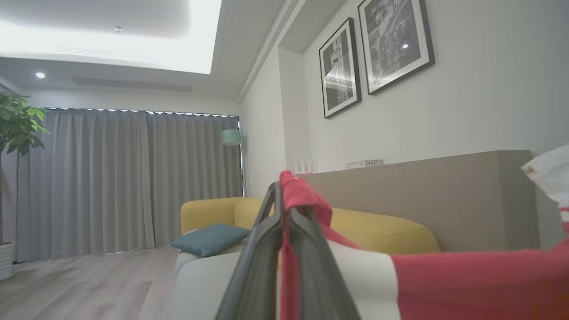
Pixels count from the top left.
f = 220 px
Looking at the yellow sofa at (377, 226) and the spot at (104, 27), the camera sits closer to the yellow sofa at (377, 226).
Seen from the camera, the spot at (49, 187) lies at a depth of 2.80m.
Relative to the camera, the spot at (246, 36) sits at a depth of 2.30m.
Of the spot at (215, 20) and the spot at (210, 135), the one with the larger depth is the spot at (210, 135).
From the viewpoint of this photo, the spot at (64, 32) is 2.14m away.
